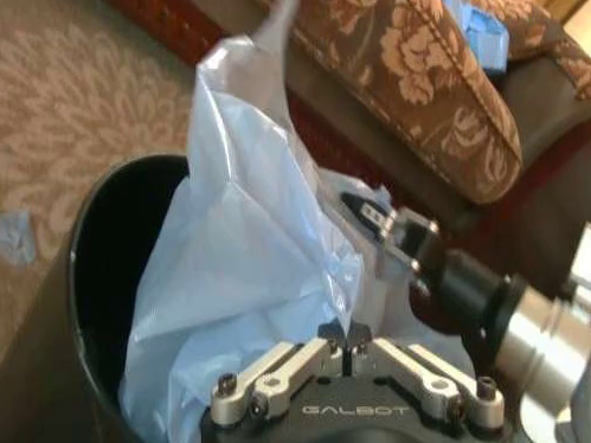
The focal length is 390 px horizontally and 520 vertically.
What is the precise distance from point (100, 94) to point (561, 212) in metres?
0.785

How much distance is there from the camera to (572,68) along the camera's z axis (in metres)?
1.121

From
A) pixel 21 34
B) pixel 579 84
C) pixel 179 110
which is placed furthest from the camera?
pixel 579 84

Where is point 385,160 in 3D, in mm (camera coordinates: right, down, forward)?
(248, -126, 1037)

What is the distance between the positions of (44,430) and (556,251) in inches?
25.49

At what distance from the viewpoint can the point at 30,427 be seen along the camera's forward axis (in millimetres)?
276

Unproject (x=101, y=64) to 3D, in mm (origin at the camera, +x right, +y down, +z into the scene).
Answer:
(-356, -218, 727)

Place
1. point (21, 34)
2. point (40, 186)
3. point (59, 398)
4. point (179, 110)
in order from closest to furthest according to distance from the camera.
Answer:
1. point (59, 398)
2. point (40, 186)
3. point (21, 34)
4. point (179, 110)

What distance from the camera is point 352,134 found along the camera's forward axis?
965 mm

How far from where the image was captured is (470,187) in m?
1.038

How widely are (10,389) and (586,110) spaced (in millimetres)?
1375

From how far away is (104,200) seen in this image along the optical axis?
0.978 ft

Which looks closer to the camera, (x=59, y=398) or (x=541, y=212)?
(x=59, y=398)

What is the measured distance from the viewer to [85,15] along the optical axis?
756mm

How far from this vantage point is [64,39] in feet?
2.277

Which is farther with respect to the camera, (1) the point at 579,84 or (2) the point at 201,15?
(1) the point at 579,84

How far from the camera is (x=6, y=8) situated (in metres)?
0.639

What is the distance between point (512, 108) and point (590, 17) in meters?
1.642

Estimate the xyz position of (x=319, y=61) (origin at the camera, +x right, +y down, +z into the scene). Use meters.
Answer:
(0.047, -0.237, 0.747)

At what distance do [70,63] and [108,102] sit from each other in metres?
0.074

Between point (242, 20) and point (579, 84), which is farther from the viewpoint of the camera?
point (579, 84)

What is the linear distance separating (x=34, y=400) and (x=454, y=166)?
92.6 centimetres

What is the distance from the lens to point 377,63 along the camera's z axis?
0.750m
